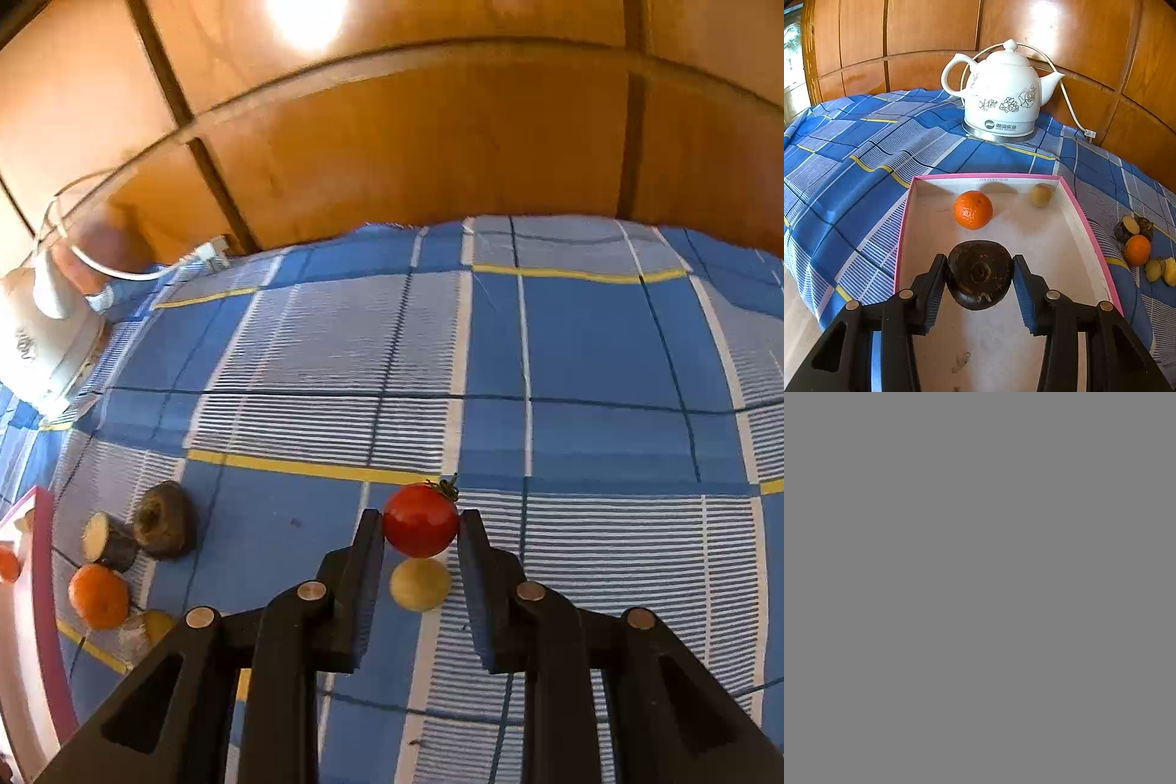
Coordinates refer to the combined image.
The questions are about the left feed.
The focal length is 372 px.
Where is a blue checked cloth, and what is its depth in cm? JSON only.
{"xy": [609, 338], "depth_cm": 20.0}
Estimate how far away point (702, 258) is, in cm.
22.6
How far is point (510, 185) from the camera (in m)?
0.268
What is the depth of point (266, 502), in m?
0.185
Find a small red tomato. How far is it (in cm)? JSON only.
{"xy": [420, 521], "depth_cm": 11.9}
